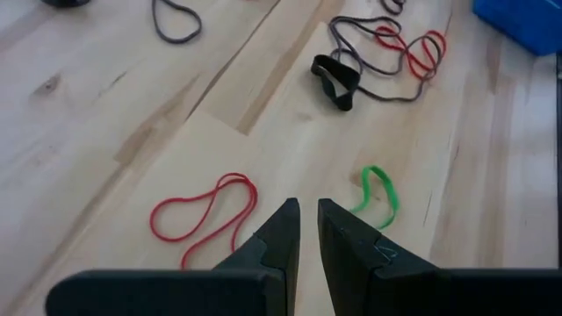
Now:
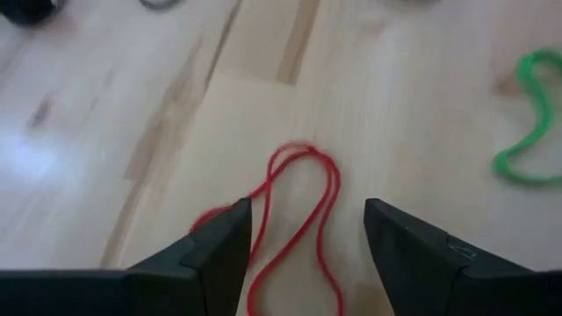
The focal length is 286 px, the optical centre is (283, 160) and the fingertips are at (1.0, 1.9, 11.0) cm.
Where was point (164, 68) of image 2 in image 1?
[162, 89]
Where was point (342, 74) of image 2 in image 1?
[277, 139]
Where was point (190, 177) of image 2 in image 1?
[163, 172]
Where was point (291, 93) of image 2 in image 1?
[243, 141]
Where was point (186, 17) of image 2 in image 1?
[188, 57]
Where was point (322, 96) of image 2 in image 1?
[261, 149]
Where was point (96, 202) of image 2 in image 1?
[86, 169]
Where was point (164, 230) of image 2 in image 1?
[137, 203]
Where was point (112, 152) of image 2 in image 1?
[107, 137]
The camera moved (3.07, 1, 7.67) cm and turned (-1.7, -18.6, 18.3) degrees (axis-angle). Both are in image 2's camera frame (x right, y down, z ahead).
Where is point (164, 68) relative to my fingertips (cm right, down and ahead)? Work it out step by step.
Match in image 1: (162, 89)
Lens distortion: small
With the camera's turn undone = (162, 89) rotated by (1.7, 18.6, -18.3) degrees = (244, 111)
Disparity in x = 244 - 164 = 80 px
Pixels from centre = 244 - 283 = -39 px
Depth = (focal length * move right - pixels from centre * move ahead) / disparity = (286 * 3.07 - (-39) * 7.67) / 80 = (878.02 - (-299.13)) / 80 = 1177.15 / 80 = 14.7 cm
Right of the camera = (x - centre x) * depth / focal length = (164 - 283) * 14.7 / 286 = -6.1 cm
Down from the camera = (y - centre y) * depth / focal length = (68 - 160) * 14.7 / 286 = -4.7 cm
Offset = (right, down, depth) - fingertips = (-6.1, -4.7, 14.7) - (1.0, 1.9, 11.0) = (-7.1, -6.6, 3.7) cm
If I closed now, would that point be between the fingertips? no
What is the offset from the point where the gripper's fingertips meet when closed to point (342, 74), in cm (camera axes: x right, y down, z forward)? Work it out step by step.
Match in image 1: (277, 139)
Lens distortion: small
With the camera's turn undone = (277, 139) rotated by (1.7, 18.6, -18.3) degrees = (363, 117)
Disparity in y = 117 - 74 = 43 px
Pixels from centre = 117 - 160 = -43 px
Depth = (focal length * move down - pixels from centre * move ahead) / disparity = (286 * 1 - (-43) * 7.67) / 43 = (286 - (-329.81)) / 43 = 615.81 / 43 = 14.3 cm
Right of the camera = (x - centre x) * depth / focal length = (342 - 283) * 14.3 / 286 = 3.0 cm
Down from the camera = (y - centre y) * depth / focal length = (74 - 160) * 14.3 / 286 = -4.3 cm
Offset = (right, down, depth) - fingertips = (3.0, -4.3, 14.3) - (1.0, 1.9, 11.0) = (2.0, -6.2, 3.3) cm
If I closed now, would that point be between the fingertips? no
